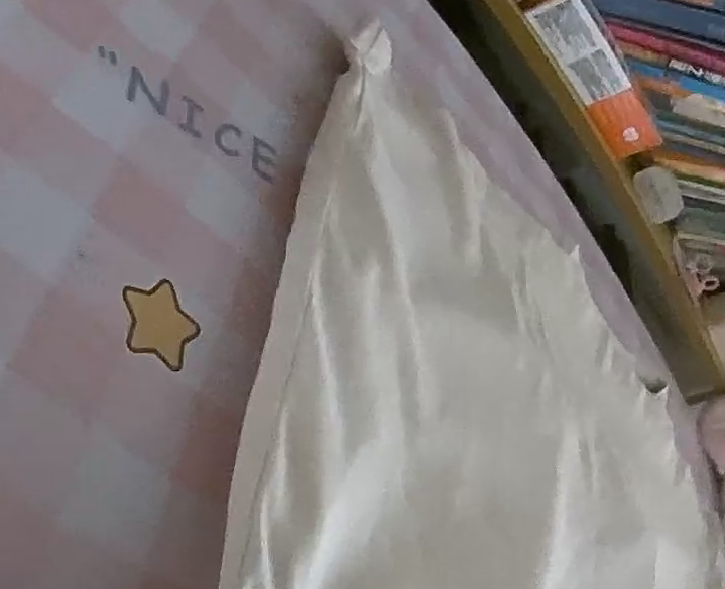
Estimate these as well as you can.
Q: In the actual world, pixel (x=30, y=60) is how far from the cream-white folded cotton T-shirt at (x=447, y=447)?
(1) 2 centimetres (2) 4 centimetres (3) 9 centimetres (4) 20 centimetres
A: 4
Q: Tell me the distance from the camera to the cream-white folded cotton T-shirt at (x=447, y=447).
(1) 28 centimetres (2) 16 centimetres
A: 1
Q: what's the gap in depth from pixel (x=24, y=435) to pixel (x=524, y=440)
(1) 8 centimetres (2) 12 centimetres (3) 18 centimetres (4) 5 centimetres
A: 3
Q: For my depth test, please say which of pixel (x=45, y=18) and pixel (x=420, y=415) is the farther object.
(1) pixel (x=420, y=415) (2) pixel (x=45, y=18)
A: 1
Q: Which is the more distant of pixel (x=530, y=478) and pixel (x=281, y=401)?
(1) pixel (x=281, y=401) (2) pixel (x=530, y=478)
A: 2
Q: Check: pixel (x=30, y=60) nearer than 28 centimetres to camera?
(1) No (2) Yes
A: 2
